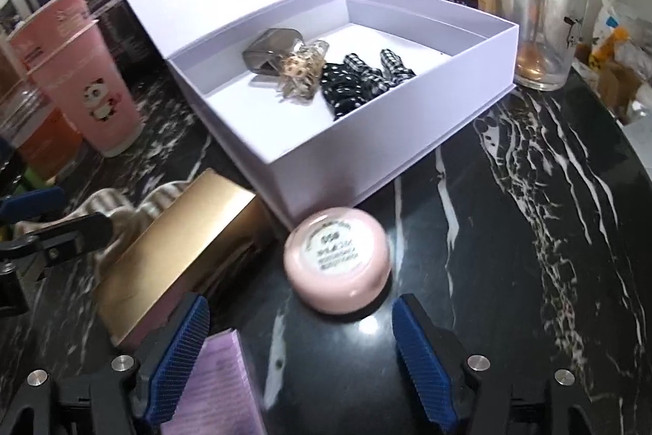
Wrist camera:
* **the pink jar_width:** 5 cm.
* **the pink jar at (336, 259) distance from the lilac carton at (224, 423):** 9 cm.
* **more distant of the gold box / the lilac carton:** The gold box.
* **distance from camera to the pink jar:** 14 cm.
